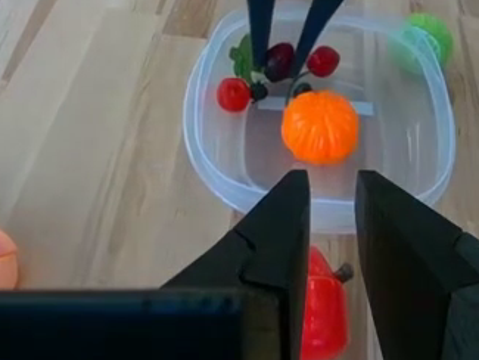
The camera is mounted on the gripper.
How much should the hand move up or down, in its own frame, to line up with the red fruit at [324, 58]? Go 0.029 m down.
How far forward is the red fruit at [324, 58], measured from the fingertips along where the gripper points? I'd say 0.254 m.
